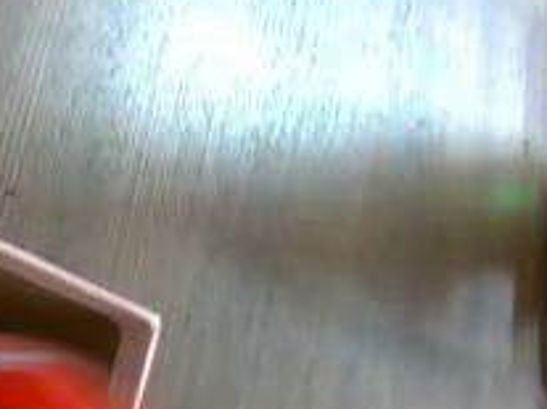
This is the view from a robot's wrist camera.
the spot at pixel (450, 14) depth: 43 cm
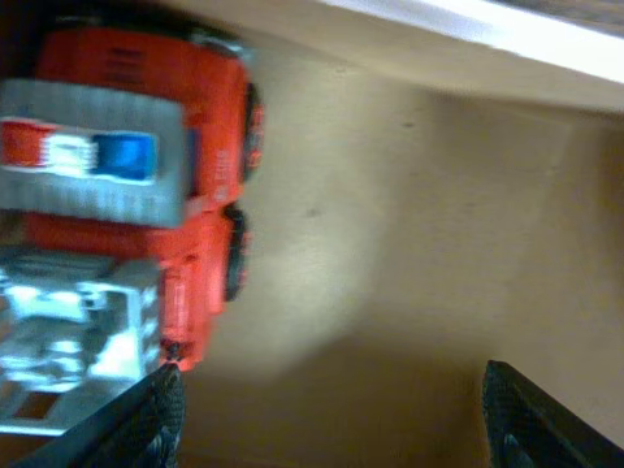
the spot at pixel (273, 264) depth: 17 cm
